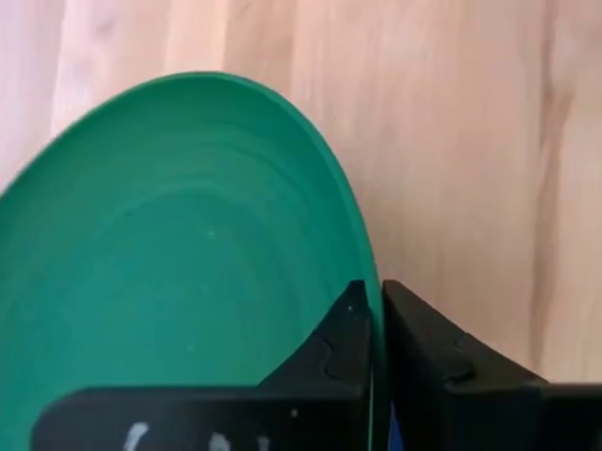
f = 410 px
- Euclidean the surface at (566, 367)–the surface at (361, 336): 16.6cm.
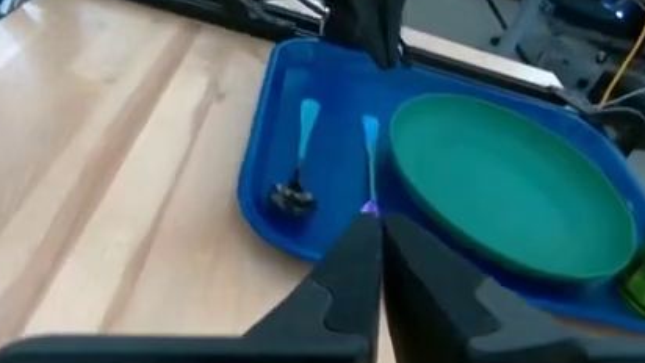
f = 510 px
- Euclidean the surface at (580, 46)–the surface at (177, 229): 344.1cm.
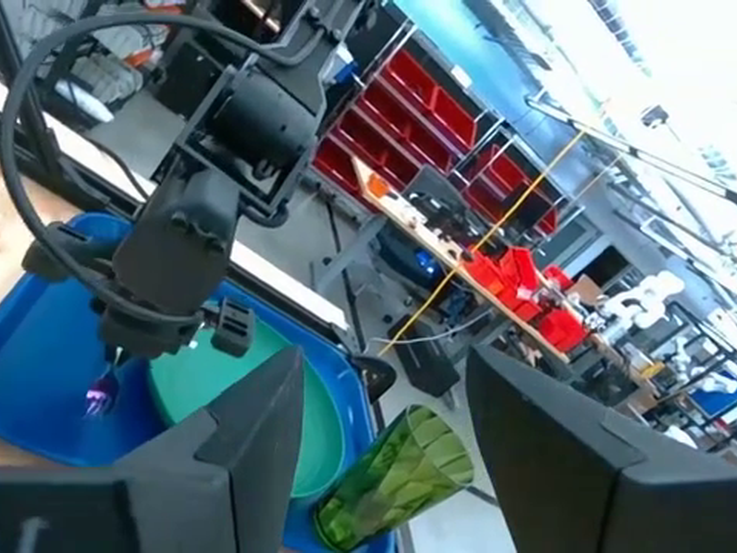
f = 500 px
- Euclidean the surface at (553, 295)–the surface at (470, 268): 68.2cm.
